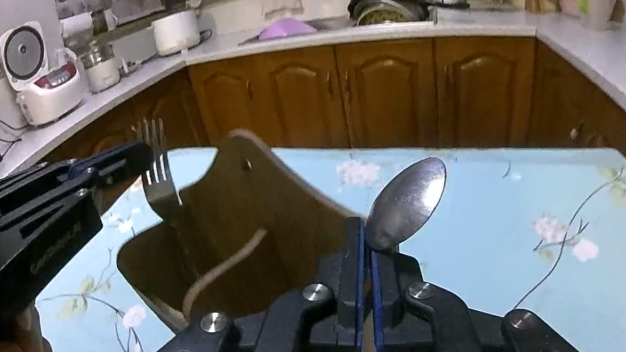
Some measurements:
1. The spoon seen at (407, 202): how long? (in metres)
0.038 metres
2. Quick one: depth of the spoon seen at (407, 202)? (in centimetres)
10.8 centimetres
